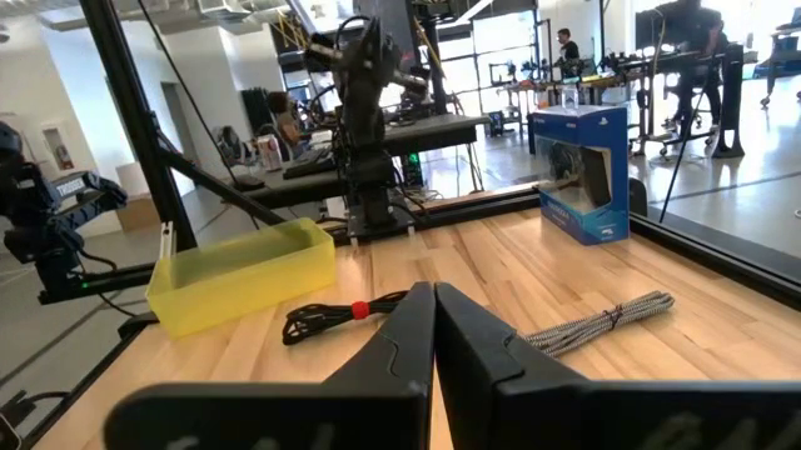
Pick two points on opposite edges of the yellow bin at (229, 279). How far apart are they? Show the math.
Real size ≈ 24.4 cm
Edge pixels: (150, 304), (332, 244)
Apparent size = √((332 − 150)² + (304 − 244)²) = 192 px
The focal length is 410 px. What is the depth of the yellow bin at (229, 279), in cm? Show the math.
Distance from the camera = focal length × real size / apparent size = 410 × 24.4 / 192 = 52.1 cm
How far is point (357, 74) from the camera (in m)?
0.575
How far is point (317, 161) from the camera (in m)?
1.235
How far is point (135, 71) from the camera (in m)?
0.655
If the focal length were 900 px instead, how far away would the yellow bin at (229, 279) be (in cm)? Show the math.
Distance from the camera = focal length × real size / apparent size = 900 × 24.4 / 192 = 114.4 cm
